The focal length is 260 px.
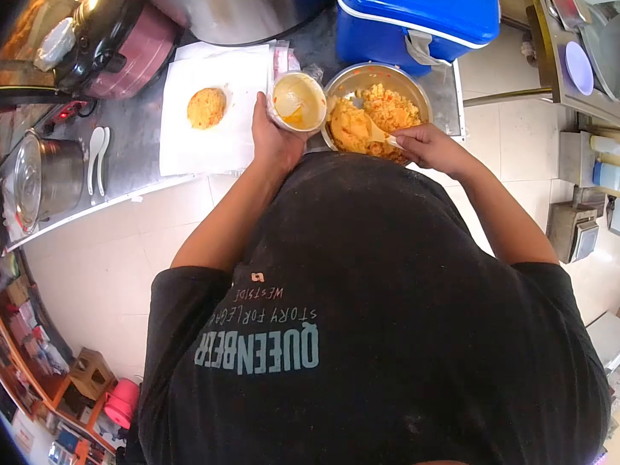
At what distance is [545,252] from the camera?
26.7cm

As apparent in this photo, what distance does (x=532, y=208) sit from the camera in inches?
54.72

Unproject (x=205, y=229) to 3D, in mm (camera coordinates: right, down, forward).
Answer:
(-154, -4, 361)

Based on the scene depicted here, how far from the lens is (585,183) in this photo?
1.214 metres

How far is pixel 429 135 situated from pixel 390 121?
0.382 feet

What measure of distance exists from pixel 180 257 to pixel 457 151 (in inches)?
17.43

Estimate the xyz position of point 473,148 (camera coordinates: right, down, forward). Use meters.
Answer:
(0.941, -0.504, 1.273)

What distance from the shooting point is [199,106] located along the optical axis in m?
0.451

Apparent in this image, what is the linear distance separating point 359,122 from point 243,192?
226 millimetres

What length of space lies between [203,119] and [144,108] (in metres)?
0.205

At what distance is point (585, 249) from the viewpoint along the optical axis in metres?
1.203

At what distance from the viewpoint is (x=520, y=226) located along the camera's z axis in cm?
28.7

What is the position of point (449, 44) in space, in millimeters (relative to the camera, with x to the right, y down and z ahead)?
(184, -274, 265)

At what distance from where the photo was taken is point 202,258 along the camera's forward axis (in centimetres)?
34.9

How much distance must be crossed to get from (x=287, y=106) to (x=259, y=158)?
0.113m

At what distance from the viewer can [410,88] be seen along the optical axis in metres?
0.429

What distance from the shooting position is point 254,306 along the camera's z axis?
18.8 cm
